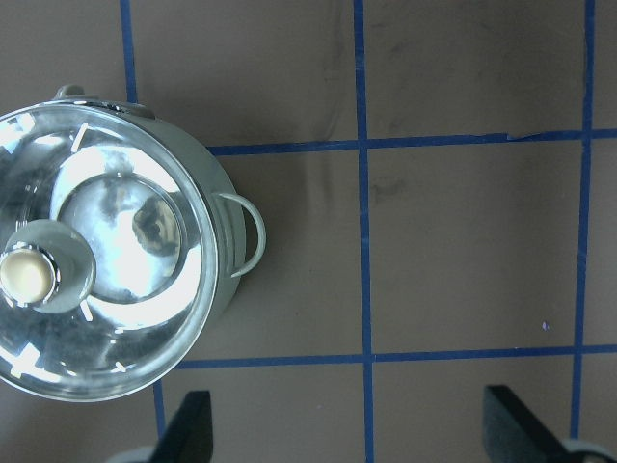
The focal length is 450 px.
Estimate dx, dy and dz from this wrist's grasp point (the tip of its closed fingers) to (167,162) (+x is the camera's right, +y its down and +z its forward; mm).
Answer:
(-127, -112, 192)

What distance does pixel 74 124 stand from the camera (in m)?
0.351

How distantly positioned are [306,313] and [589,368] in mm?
328

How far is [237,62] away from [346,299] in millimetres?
280

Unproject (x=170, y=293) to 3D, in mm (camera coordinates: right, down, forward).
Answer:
(-142, 64, 440)

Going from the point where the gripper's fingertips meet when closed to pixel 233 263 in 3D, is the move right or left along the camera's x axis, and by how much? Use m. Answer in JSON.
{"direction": "left", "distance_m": 0.080}

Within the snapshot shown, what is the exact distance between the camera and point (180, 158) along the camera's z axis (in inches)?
13.67

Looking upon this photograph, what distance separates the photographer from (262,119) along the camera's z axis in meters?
0.471

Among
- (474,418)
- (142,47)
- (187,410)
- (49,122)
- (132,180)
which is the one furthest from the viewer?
(474,418)

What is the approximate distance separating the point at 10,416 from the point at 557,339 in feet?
2.109

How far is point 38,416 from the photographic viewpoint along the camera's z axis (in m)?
0.524

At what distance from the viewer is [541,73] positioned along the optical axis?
46.0 centimetres

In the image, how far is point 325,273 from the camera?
0.493 m

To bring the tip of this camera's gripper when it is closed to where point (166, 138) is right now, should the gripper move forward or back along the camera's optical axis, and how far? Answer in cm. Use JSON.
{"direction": "forward", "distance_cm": 19.9}

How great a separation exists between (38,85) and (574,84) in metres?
0.563

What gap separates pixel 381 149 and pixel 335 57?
106 millimetres

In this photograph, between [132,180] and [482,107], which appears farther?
[482,107]

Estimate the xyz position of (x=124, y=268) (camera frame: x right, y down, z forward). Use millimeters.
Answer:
(-185, 39, 434)

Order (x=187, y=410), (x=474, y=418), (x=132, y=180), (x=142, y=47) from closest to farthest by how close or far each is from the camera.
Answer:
1. (x=187, y=410)
2. (x=132, y=180)
3. (x=142, y=47)
4. (x=474, y=418)

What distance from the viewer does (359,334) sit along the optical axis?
0.502 m

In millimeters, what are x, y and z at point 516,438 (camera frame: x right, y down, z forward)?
(55, 58, 122)

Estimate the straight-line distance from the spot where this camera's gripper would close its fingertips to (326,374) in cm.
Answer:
36.6

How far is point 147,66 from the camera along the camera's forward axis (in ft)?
1.528

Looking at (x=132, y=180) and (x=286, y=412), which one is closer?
(x=132, y=180)

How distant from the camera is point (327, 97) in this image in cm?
46.7

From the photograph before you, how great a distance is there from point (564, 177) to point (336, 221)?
0.810ft
